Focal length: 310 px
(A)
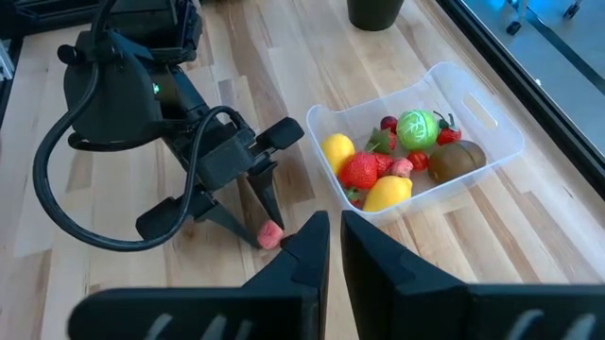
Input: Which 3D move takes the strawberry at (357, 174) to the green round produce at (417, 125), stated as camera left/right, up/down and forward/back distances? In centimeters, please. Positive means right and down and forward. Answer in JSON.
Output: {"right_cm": 7.3, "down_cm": -5.8, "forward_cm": 1.3}
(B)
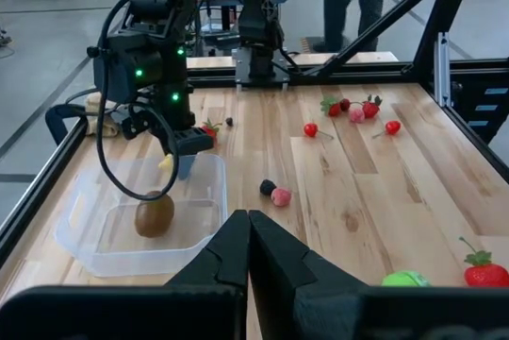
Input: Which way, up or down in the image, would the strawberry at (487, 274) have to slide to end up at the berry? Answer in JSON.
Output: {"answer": "up"}
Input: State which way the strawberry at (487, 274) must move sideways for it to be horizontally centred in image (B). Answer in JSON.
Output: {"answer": "left"}
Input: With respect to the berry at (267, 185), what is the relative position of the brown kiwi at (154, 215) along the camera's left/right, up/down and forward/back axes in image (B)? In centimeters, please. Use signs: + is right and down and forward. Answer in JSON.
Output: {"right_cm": -15.8, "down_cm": 3.8, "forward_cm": -5.5}
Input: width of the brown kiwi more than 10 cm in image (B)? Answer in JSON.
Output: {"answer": false}
